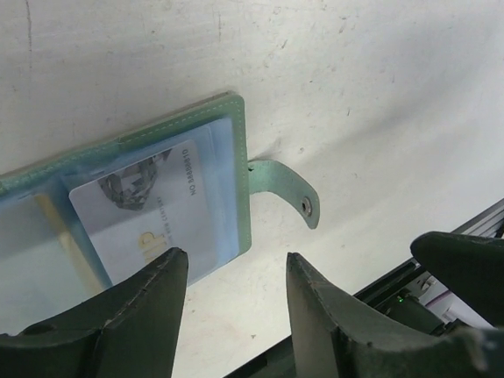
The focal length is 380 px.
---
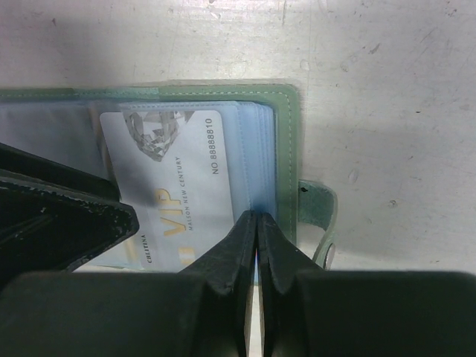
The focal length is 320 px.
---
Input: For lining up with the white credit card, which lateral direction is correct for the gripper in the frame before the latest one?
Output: Left.
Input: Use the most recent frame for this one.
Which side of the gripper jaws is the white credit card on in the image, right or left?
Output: Left.
